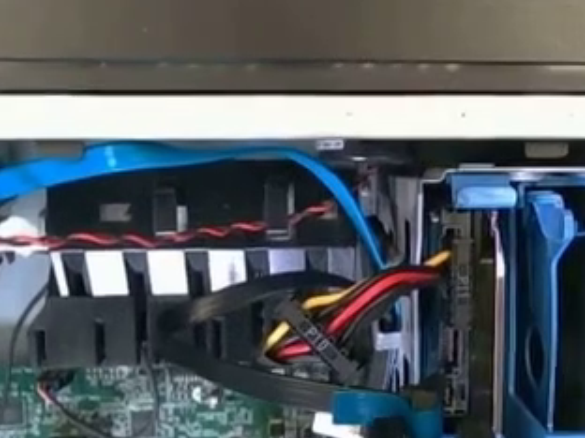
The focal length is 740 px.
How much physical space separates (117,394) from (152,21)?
0.705ft

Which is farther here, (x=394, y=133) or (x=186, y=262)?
(x=186, y=262)

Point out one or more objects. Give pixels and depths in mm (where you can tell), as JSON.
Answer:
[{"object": "blue data cable", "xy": [160, 156]}, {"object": "disk", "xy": [486, 322], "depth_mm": 205}]

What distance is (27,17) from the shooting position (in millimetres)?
184

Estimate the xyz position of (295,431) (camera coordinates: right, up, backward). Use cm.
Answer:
(0.2, -10.1, -34.7)

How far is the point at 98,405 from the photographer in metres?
0.35

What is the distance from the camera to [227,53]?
0.18m

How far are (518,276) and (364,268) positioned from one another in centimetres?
5.4

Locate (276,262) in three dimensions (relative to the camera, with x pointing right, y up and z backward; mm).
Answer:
(-5, -15, -258)

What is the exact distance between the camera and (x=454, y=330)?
20.5cm

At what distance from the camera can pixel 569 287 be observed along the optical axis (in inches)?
10.18

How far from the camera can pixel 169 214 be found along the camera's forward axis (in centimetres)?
24.7

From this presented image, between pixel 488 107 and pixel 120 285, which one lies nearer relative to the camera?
pixel 488 107

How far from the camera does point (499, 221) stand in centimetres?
21.4

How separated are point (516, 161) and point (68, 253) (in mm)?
153

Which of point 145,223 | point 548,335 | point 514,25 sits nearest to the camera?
point 514,25

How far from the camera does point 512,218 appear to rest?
0.24 metres

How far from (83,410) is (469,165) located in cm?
22.9
